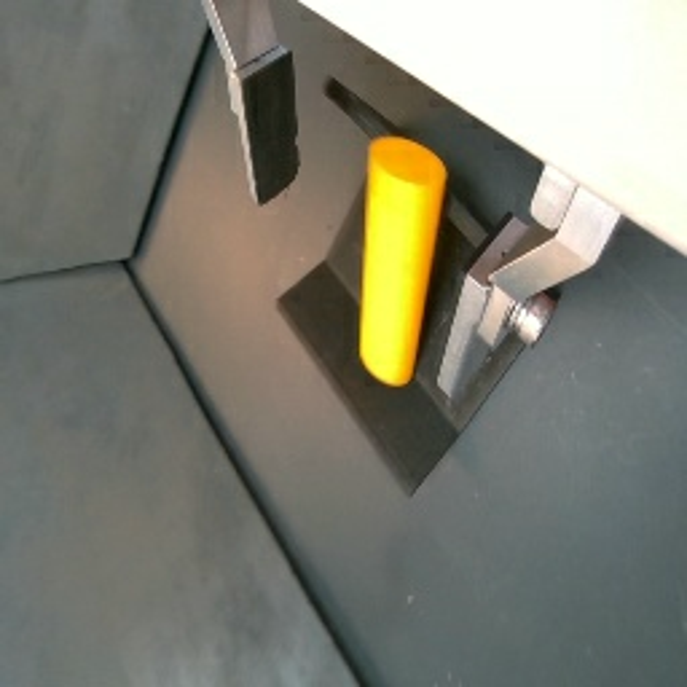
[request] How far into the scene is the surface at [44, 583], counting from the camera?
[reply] The surface at [44, 583] sits about 12.0 inches away.
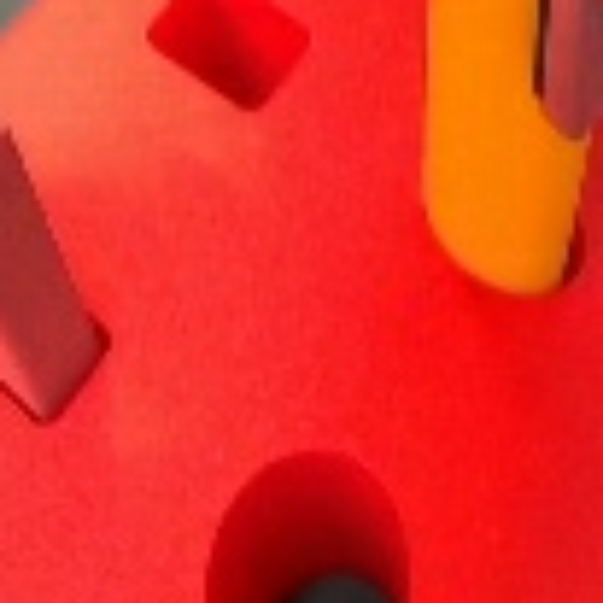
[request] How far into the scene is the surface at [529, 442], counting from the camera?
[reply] The surface at [529, 442] sits about 6.8 inches away.
